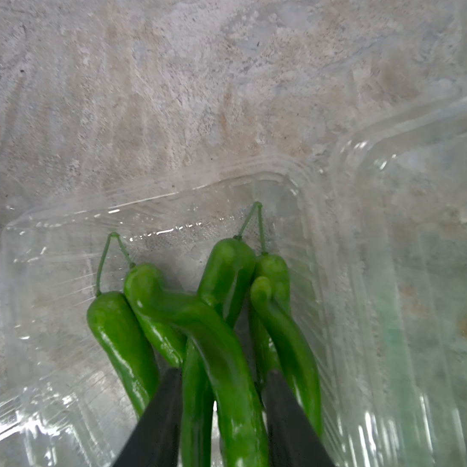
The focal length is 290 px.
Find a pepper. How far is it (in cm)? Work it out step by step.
Position in the image: (111, 319)
Edges: (93, 334), (137, 321)
Apparent span = sqrt((137 - 93)**2 + (334 - 321)**2) = 46 px
Actual span ~ 2.2 cm
Distance from the camera = focal length * actual span / apparent span = 290 * 2.2 / 46 = 13.9 cm
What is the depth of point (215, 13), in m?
0.171
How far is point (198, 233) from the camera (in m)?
0.170
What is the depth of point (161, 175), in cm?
17.3
